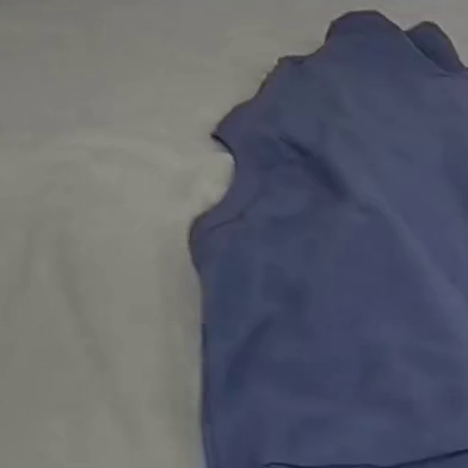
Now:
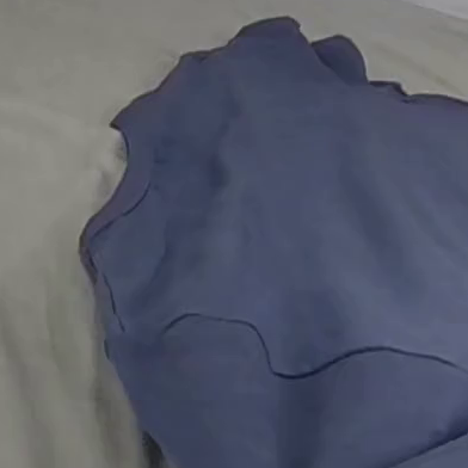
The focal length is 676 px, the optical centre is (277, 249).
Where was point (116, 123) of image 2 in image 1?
[216, 135]
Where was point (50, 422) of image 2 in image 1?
out of view
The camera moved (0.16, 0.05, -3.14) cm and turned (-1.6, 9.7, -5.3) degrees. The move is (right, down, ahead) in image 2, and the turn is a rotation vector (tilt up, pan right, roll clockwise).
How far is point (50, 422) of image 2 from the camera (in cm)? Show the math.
Match in image 1: out of view, so can't triangulate
Estimated depth ≈ 27.4 cm
